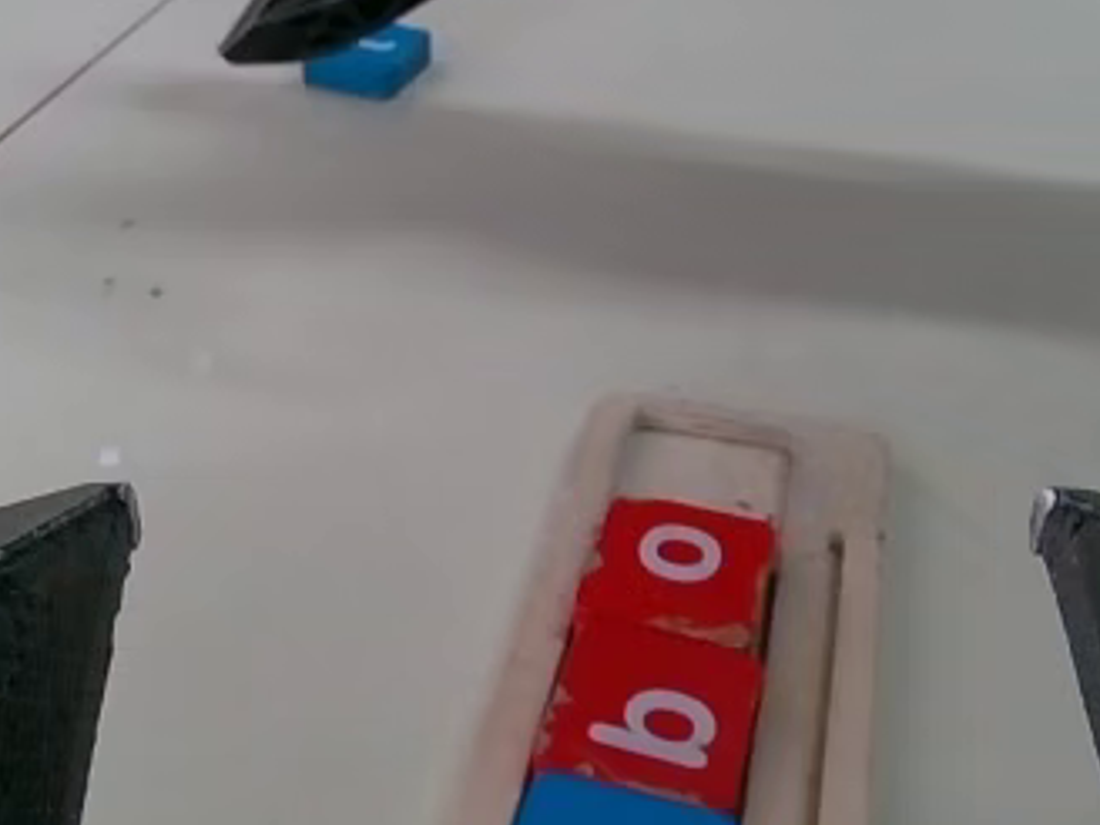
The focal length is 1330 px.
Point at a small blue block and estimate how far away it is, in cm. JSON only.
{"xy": [387, 72], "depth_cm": 37.6}
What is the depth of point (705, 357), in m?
0.288
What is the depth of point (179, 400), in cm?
27.5
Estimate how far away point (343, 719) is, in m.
0.212
